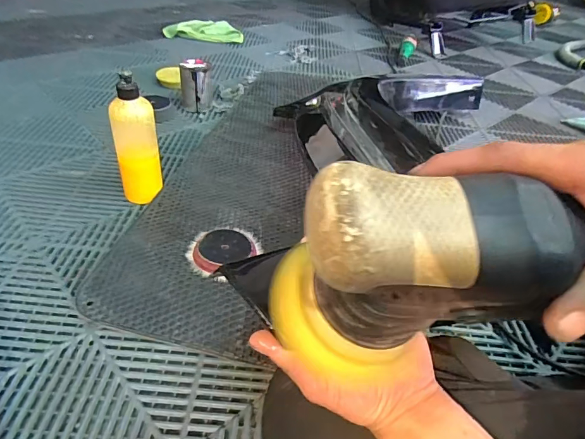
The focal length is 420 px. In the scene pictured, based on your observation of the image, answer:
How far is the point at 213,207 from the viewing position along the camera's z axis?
2.273ft

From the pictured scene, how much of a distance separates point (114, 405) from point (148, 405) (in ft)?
0.117

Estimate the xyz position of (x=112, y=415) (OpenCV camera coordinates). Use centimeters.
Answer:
(-18.7, 20.4, 43.6)

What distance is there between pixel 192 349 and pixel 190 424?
0.086 meters

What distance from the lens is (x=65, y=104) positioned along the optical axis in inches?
37.33

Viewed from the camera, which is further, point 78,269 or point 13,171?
point 13,171

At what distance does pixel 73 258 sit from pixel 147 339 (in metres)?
0.190

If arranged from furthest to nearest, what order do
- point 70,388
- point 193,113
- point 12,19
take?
point 12,19, point 193,113, point 70,388

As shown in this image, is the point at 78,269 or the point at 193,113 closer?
the point at 78,269

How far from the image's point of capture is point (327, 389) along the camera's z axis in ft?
0.937

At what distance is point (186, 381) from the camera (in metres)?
0.470

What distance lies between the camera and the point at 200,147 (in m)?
0.830

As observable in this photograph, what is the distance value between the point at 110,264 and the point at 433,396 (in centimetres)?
45.0

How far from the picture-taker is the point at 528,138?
104.5 cm

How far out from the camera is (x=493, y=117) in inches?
42.74

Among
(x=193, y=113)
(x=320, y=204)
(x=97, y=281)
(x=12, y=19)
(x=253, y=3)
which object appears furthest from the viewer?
(x=253, y=3)

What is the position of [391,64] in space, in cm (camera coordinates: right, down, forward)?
(31.4, -49.2, 133.2)

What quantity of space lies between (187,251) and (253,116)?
45.2cm

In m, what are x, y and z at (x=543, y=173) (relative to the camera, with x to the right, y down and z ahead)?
(0.125, -0.023, 0.208)

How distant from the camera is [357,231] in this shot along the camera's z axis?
0.574 ft

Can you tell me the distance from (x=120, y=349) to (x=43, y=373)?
0.081m

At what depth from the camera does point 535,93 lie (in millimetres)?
1240

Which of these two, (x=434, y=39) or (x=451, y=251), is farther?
(x=434, y=39)
